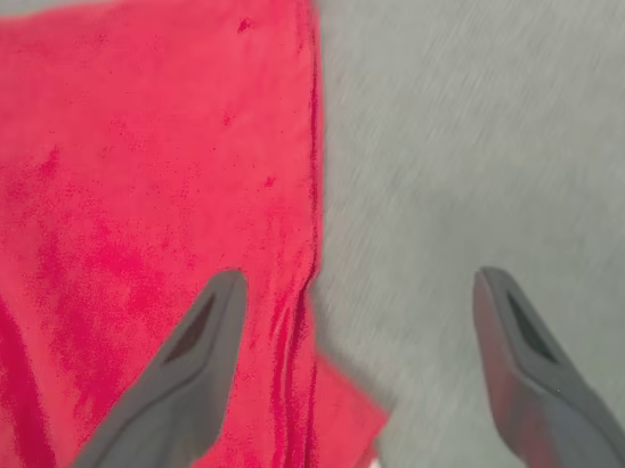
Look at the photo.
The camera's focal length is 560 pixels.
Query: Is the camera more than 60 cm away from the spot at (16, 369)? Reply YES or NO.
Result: NO.
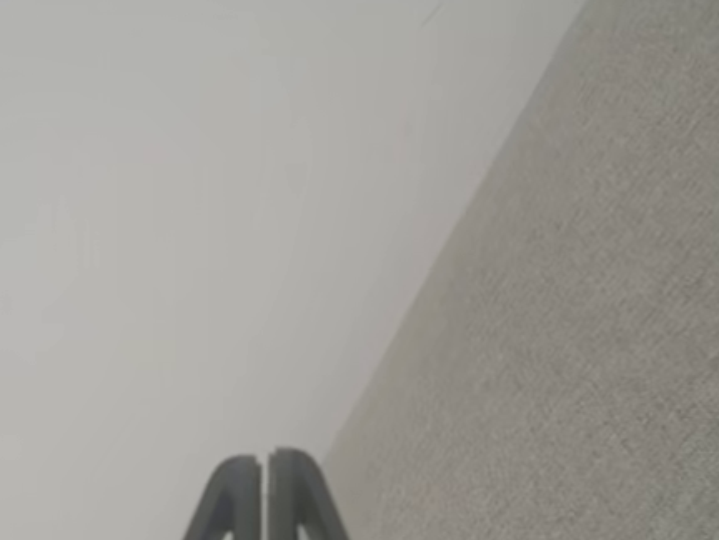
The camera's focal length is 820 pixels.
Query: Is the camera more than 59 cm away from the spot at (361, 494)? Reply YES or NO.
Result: NO.
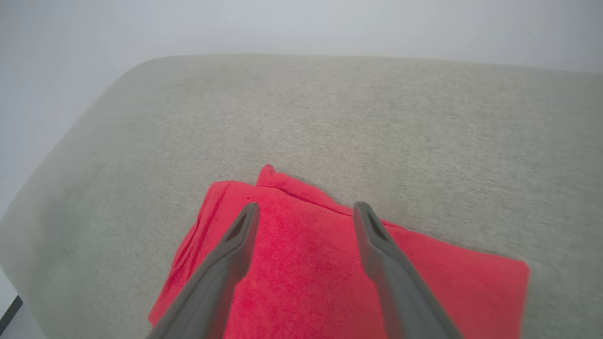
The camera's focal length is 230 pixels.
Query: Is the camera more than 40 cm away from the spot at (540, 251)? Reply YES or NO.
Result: NO.
